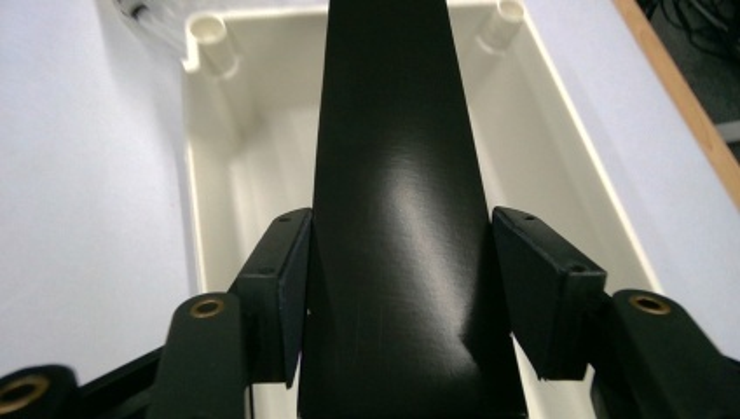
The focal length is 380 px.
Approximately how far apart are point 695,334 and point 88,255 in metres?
0.268

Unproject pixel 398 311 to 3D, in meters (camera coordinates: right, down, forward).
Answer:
(0.007, 0.023, 0.087)

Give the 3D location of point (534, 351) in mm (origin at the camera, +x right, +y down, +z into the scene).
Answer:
(34, 29, 77)

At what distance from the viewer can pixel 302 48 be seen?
0.711ft

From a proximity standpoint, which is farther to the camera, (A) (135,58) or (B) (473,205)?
(A) (135,58)

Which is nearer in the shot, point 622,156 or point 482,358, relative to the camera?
point 482,358

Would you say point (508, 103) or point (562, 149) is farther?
point (508, 103)

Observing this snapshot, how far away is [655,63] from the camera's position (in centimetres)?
35.9

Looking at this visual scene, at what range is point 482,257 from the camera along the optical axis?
9.3 cm

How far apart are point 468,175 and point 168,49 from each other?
0.865ft

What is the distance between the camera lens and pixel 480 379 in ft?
0.267

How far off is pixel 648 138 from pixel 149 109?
1.295 feet

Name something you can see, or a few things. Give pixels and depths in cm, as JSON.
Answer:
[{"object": "cream plastic tray", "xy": [566, 175], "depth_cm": 21.6}, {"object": "box", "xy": [402, 175], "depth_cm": 10.5}]

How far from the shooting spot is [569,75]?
1.086ft

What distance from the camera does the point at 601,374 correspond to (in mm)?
67

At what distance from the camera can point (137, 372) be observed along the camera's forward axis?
6.2 centimetres

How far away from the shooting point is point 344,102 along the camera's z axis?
12.4 centimetres

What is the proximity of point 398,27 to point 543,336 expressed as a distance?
0.128m
